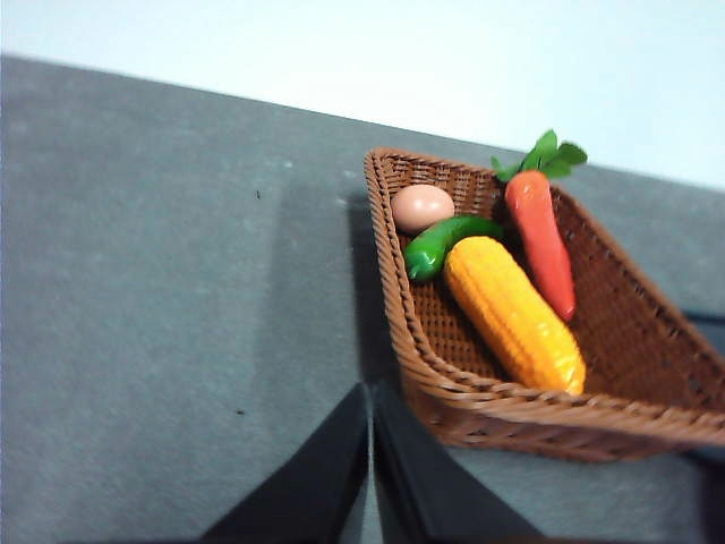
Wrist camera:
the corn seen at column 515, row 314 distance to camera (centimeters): 30.1
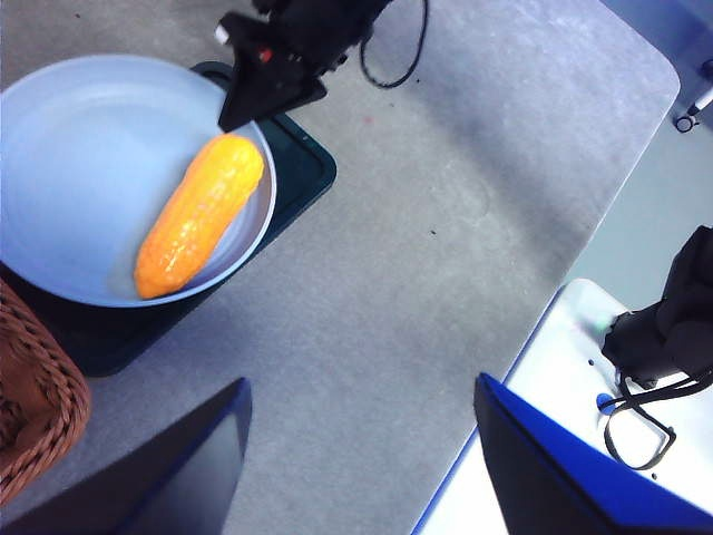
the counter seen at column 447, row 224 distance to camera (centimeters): 49.1
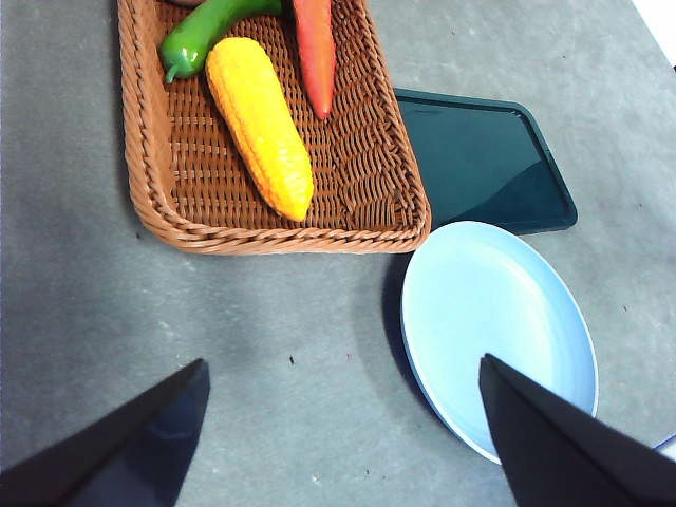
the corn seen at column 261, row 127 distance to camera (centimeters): 31.5
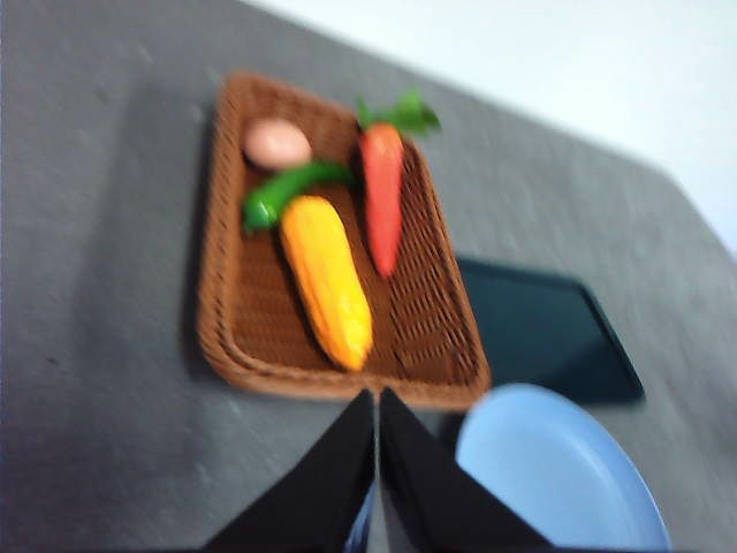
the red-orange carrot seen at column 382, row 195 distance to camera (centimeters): 45.3
